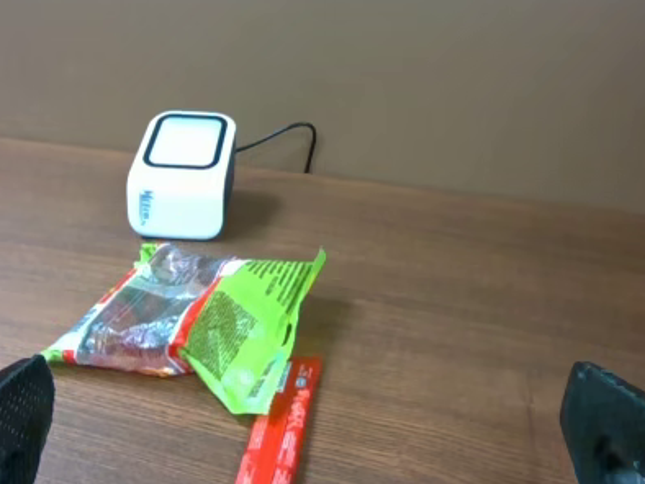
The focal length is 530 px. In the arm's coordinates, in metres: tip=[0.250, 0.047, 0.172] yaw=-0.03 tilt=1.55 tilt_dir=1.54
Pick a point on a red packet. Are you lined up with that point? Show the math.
Red packet: at (277, 430)
Spot straight below the gripper: below the picture
Error right in the picture ≈ -0.010 m
Error up in the picture ≈ 0.145 m
Picture right, in the arm's axes = (cos(yaw), sin(yaw)) = (cos(-0.03), sin(-0.03)) = (1.000, -0.030)
Picture up, in the arm's axes = (-sin(yaw), cos(yaw)) = (0.030, 1.000)
Move = error right · picture right + error up · picture up = -0.010 · (1.000, -0.030) + 0.145 · (0.030, 1.000) = (-0.006, 0.145) m
Goal = tip + move = (0.250, 0.047) + (-0.006, 0.145) = (0.244, 0.192) m
Length of the move = √((-0.006)² + 0.145²) = 0.145 m
Lined up (within 0.02 m)? 0.145 ≥ 0.02, so no
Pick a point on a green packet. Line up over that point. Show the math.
Green packet: at (198, 314)
Spot straight below the gripper: below the picture
Error right in the picture ≈ -0.063 m
Error up in the picture ≈ 0.196 m
Picture right, in the arm's axes = (cos(yaw), sin(yaw)) = (cos(-0.03), sin(-0.03)) = (1.000, -0.030)
Picture up, in the arm's axes = (-sin(yaw), cos(yaw)) = (0.030, 1.000)
Move = error right · picture right + error up · picture up = -0.063 · (1.000, -0.030) + 0.196 · (0.030, 1.000) = (-0.057, 0.198) m
Goal = tip + move = (0.250, 0.047) + (-0.057, 0.198) = (0.193, 0.245) m
Length of the move = √((-0.057)² + 0.198²) = 0.206 m
Lined up before the move (within 0.02 m)? 0.206 ≥ 0.02, so no
